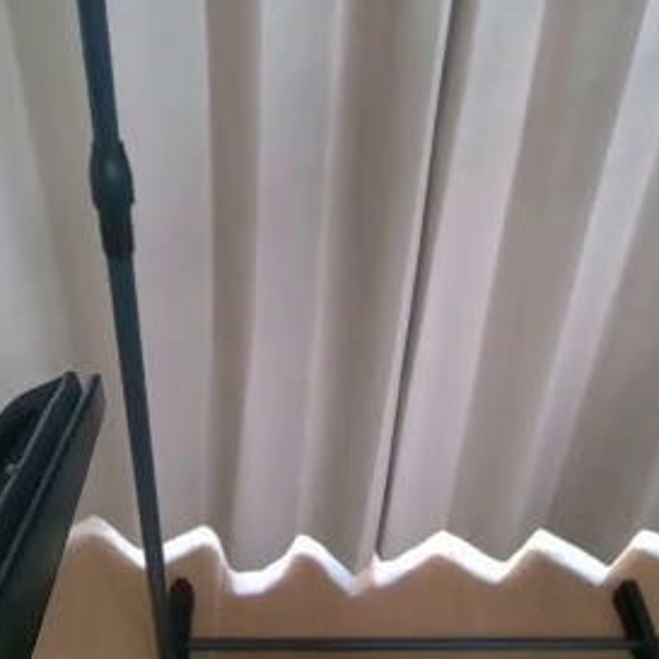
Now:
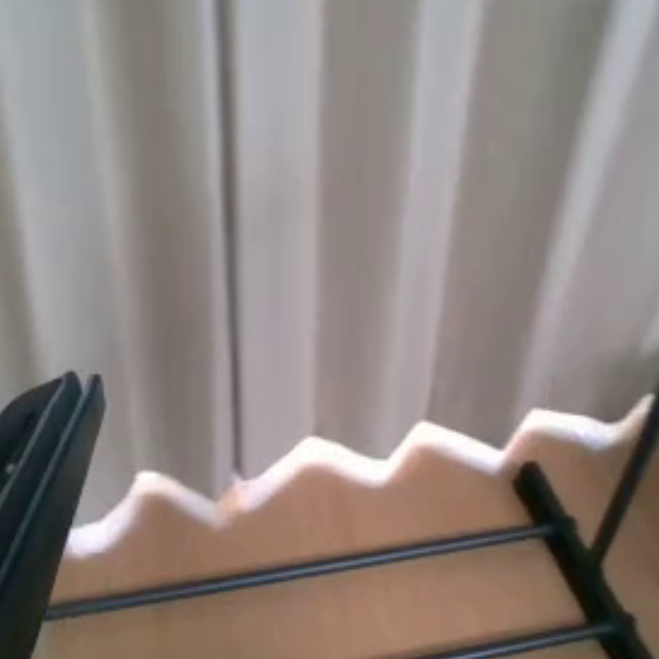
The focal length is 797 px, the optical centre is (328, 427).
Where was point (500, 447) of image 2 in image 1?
[607, 563]
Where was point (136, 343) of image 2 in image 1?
[315, 444]
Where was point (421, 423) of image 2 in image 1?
[540, 531]
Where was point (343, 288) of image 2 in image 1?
[489, 423]
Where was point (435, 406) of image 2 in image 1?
[555, 517]
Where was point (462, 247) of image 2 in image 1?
[595, 399]
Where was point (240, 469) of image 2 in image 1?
[380, 550]
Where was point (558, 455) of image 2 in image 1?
[658, 576]
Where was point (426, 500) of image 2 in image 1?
[534, 602]
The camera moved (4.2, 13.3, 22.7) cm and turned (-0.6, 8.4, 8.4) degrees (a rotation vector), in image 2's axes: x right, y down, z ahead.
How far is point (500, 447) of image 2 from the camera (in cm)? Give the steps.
Match in image 1: (607, 563)
Lens distortion: small
Corrected for the turn = (607, 563) rotated by (0.6, -8.4, -8.4) degrees = (497, 517)
Disparity in y = 517 − 447 = 70 px
Pixels from centre = 517 − 427 = 90 px
Depth = (focal length × move down − pixels from centre × move ahead) / disparity = (797 × 13.3 − 90 × 22.7) / 70 = (10600.1 − 2043) / 70 = 8557.1 / 70 = 122.2 cm
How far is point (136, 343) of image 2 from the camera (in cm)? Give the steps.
Match in image 1: (315, 444)
Lens distortion: small
Corrected for the turn = (315, 444) rotated by (0.6, -8.4, -8.4) degrees = (199, 446)
Disparity in y = 446 − 343 = 103 px
Pixels from centre = 446 − 427 = 19 px
Depth = (focal length × move down − pixels from centre × move ahead) / disparity = (797 × 13.3 − 19 × 22.7) / 103 = (10600.1 − 431.3) / 103 = 10168.8 / 103 = 98.7 cm
